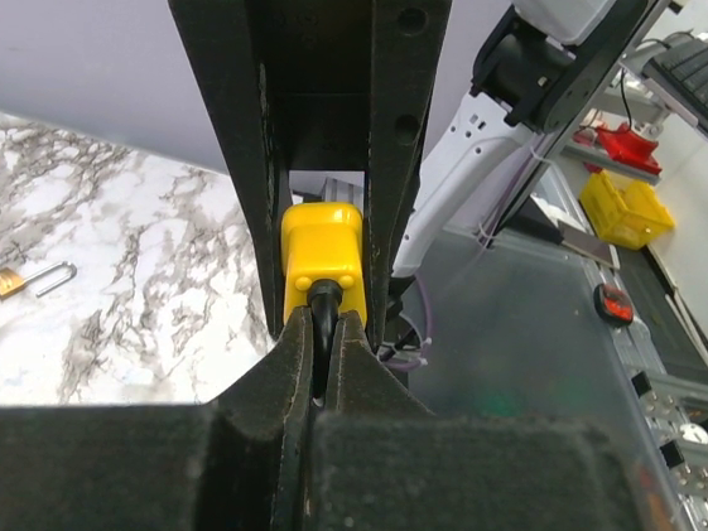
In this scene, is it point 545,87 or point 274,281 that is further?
point 545,87

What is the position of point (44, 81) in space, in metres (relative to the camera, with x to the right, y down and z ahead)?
(-0.451, -0.269, 0.707)

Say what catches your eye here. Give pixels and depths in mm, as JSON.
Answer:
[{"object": "small brass padlock", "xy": [19, 283], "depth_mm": 523}]

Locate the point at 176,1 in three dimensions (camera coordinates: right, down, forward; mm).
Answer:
(-48, -71, 131)

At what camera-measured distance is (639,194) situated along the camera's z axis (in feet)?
9.276

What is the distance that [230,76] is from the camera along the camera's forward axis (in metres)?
0.147

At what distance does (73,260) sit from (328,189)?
403mm

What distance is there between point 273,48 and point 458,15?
57.5 cm

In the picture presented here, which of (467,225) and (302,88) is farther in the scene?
(467,225)

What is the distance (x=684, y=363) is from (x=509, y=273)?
6.158ft

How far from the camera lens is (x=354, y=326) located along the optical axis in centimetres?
12.9

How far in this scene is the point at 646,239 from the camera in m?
2.745

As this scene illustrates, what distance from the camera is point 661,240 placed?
269.4cm

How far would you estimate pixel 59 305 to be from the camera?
53.2 cm

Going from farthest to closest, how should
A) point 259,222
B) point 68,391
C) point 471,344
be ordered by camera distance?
1. point 471,344
2. point 68,391
3. point 259,222

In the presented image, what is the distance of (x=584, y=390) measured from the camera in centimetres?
71.5

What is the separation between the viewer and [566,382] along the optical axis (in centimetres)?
71.2

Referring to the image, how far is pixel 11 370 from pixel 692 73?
2.811 ft
